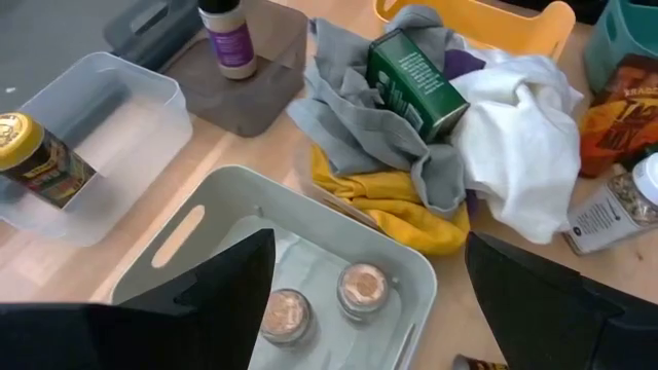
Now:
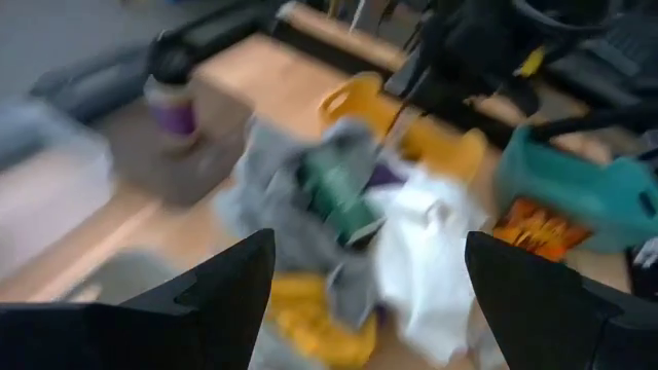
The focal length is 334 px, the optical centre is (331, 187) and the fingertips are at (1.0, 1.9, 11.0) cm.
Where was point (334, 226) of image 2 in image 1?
[414, 118]
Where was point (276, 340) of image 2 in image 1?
[368, 233]
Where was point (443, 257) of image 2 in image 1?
[539, 134]
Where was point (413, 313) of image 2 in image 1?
[509, 196]
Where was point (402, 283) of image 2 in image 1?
[493, 166]
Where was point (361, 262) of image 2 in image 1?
[447, 149]
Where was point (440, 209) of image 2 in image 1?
[529, 85]
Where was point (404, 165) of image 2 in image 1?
[481, 48]
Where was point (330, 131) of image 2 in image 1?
[394, 22]
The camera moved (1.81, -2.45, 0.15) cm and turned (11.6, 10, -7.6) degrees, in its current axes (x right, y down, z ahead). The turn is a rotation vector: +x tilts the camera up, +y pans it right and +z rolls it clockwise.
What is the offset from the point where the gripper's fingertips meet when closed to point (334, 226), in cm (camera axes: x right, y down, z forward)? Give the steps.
Same point in image 1: (414, 118)
Lens distortion: small
Corrected for the turn = (414, 118) rotated by (-11.6, -10, 7.6) degrees = (357, 195)
Shift in y = 195 - 226 = -31 px
Pixels from centre = 195 - 187 = 8 px
Depth = (focal length * move down - pixels from centre * move ahead) / shift = (334 * (-2.45) - 8 * 0.15) / (-31) = (-818.3 - 1.2) / (-31) = -819.5 / (-31) = 26.4 cm
Right of the camera = (x - centre x) * depth / focal length = (334 - 331) * 26.4 / 334 = 0.2 cm
Down from the camera = (y - centre y) * depth / focal length = (226 - 187) * 26.4 / 334 = 3.1 cm
Offset = (right, down, depth) - fingertips = (0.2, 3.1, 26.4) - (1.0, 1.9, 11.0) = (-0.8, 1.2, 15.4) cm
Between the fingers? no
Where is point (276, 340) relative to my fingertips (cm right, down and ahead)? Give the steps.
Same point in image 1: (368, 233)
Lens distortion: small
Corrected for the turn = (368, 233) rotated by (-11.6, -10, 7.6) degrees = (299, 305)
Shift in y = 305 - 340 = -35 px
Pixels from centre = 305 - 187 = 118 px
Depth = (focal length * move down - pixels from centre * move ahead) / shift = (334 * (-2.45) - 118 * 0.15) / (-35) = (-818.3 - 17.7) / (-35) = -836 / (-35) = 23.9 cm
Right of the camera = (x - centre x) * depth / focal length = (276 - 331) * 23.9 / 334 = -3.9 cm
Down from the camera = (y - centre y) * depth / focal length = (340 - 187) * 23.9 / 334 = 10.9 cm
Offset = (right, down, depth) - fingertips = (-3.9, 10.9, 23.9) - (1.0, 1.9, 11.0) = (-4.9, 9.0, 12.9) cm
Between the fingers? no
